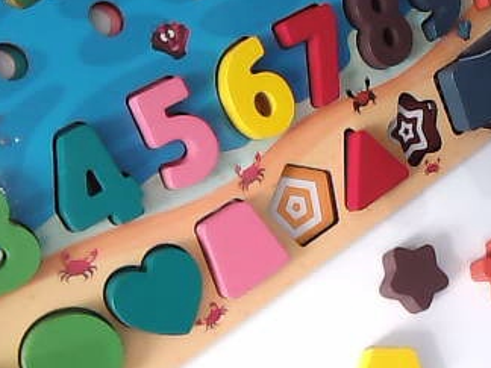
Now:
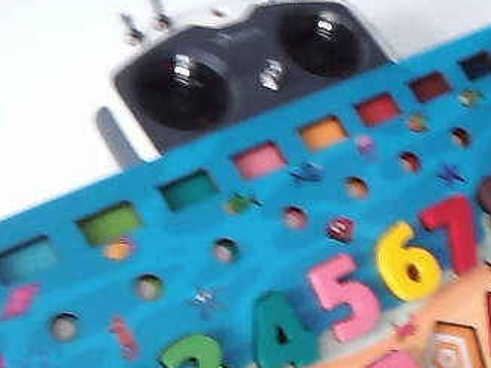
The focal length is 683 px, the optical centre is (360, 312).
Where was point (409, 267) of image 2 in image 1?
[259, 97]
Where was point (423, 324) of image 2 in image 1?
[271, 168]
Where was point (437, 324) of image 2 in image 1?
[287, 168]
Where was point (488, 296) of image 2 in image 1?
[347, 134]
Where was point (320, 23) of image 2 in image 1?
out of view
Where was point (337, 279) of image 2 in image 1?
[166, 109]
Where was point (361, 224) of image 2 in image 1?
[198, 34]
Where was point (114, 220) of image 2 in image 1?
out of view
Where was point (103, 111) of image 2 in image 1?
out of view
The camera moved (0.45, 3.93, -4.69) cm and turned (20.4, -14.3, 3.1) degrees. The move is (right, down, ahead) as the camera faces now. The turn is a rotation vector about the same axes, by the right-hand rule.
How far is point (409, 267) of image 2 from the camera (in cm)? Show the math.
Same point in image 1: (259, 97)
Lens distortion: small
Without the rotation = (259, 97) rotated by (-20.4, 14.3, -3.1) degrees = (428, 349)
Disparity in y = 349 - 267 = 82 px
Pixels from centre = 349 - 312 = 37 px
Depth = (focal length × move down - pixels from centre × move ahead) / disparity = (683 × 3.93 - 37 × (-4.69)) / 82 = (2684.19 - (-173.53)) / 82 = 2857.72 / 82 = 34.9 cm
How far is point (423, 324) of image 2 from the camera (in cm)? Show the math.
Same point in image 1: (271, 168)
Lens distortion: small
Without the rotation = (271, 168) rotated by (-20.4, 14.3, -3.1) degrees = (443, 416)
Disparity in y = 416 - 324 = 92 px
Pixels from centre = 416 - 312 = 104 px
Depth = (focal length × move down - pixels from centre × move ahead) / disparity = (683 × 3.93 - 104 × (-4.69)) / 92 = (2684.19 - (-487.76)) / 92 = 3171.95 / 92 = 34.5 cm
